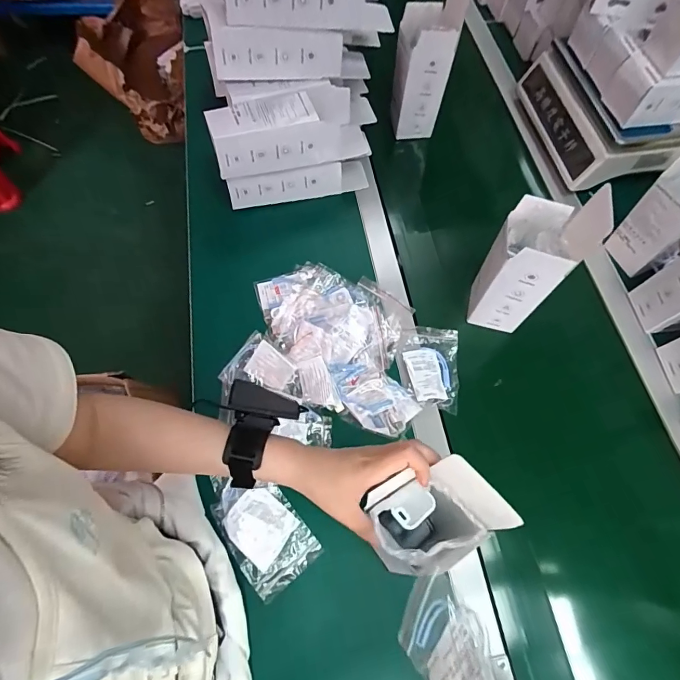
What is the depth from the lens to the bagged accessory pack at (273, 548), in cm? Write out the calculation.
Edge pixels: (211, 478), (290, 584)
Real span across the line of sight ≈ 16.2 cm
Span in the image = √((290 − 211)² + (584 − 478)²) = 132 px
Focal length ≈ 420 px
Depth = focal length × real span / span in the image = 420 × 16.2 / 132 = 51.5 cm
